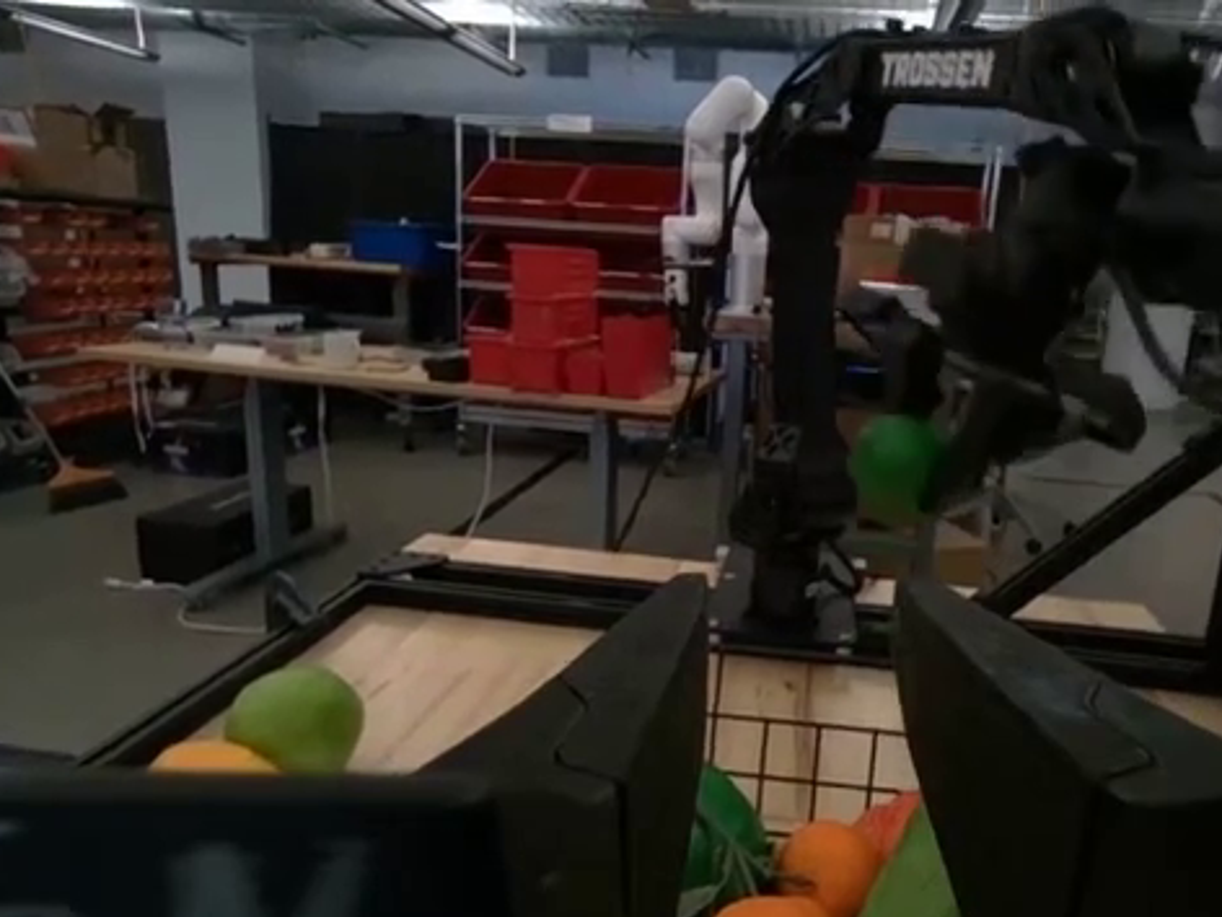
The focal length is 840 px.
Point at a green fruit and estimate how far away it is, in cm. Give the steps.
Position in the image: (299, 711)
Edge pixels: (248, 687), (354, 748)
Span in the image = √((354 - 248)² + (748 - 687)²) = 122 px
Physical span ≈ 6.7 cm
Depth = focal length × physical span / span in the image = 840 × 6.7 / 122 = 46.1 cm
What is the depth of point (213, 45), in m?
4.91
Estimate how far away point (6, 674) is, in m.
2.17
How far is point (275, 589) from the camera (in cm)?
67.9
